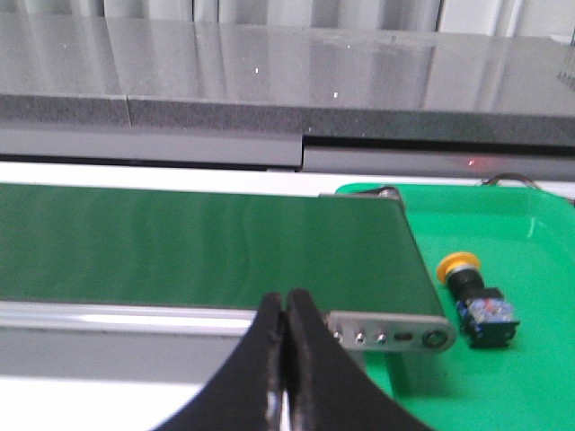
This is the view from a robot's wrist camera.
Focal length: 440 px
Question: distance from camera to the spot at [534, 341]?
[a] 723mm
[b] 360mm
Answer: b

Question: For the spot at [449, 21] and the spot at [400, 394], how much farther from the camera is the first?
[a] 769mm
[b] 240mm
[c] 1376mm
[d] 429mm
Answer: a

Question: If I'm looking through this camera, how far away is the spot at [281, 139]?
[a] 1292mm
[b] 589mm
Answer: b

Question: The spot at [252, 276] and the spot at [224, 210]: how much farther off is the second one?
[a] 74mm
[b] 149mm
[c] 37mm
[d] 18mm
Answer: a

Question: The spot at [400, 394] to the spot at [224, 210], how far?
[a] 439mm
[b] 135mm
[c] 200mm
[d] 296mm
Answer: c

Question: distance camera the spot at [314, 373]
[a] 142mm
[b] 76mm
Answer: b

